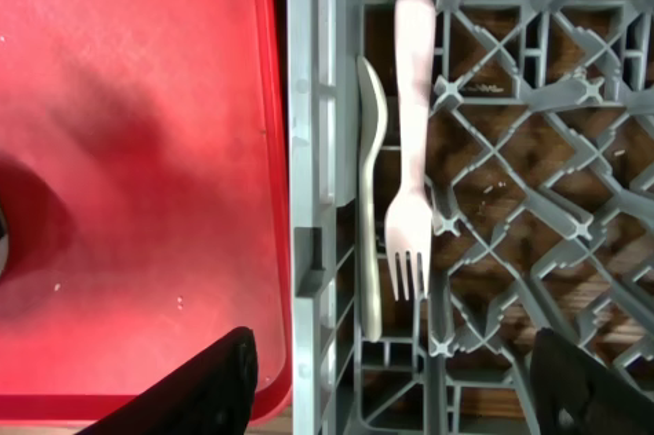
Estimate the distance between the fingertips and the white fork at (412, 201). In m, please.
Measured from the fingertips, the white fork is 0.136 m away.
